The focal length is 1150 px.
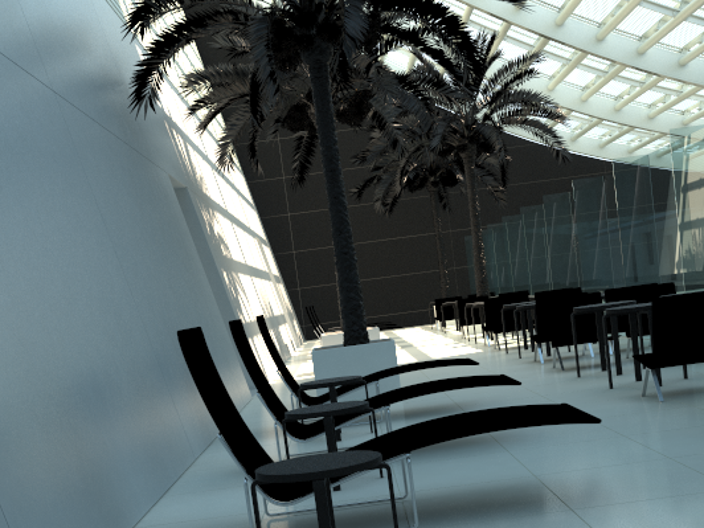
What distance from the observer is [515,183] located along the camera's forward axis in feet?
128

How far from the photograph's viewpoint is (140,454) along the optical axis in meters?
7.78

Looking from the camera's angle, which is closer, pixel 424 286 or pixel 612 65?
pixel 612 65

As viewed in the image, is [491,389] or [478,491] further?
[491,389]

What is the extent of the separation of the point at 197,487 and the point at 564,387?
5.06 metres

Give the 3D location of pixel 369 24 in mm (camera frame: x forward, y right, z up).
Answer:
(14059, 209, 2756)

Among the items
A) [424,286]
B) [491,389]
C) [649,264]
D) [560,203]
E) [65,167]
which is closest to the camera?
[65,167]

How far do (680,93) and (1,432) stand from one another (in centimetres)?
2667

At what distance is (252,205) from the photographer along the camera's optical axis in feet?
120

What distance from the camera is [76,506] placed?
5.85 metres

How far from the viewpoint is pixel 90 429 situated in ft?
22.1

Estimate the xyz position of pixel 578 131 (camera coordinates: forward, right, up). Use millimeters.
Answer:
(37231, 7124, 4073)

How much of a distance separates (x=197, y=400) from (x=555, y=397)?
3461mm

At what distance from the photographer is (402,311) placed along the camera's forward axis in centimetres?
3884

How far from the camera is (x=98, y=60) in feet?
44.2

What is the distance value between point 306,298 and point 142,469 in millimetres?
31172

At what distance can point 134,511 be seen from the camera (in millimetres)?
6992

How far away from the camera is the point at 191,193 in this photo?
18.4 m

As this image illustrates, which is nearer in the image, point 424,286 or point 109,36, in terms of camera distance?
point 109,36

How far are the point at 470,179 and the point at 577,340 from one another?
1408 cm

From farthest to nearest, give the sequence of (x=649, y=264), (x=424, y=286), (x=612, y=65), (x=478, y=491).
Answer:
(x=424, y=286) → (x=612, y=65) → (x=649, y=264) → (x=478, y=491)

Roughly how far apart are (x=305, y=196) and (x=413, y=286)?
4.66 meters

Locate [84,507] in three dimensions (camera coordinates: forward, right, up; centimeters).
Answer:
(598, -142, -128)
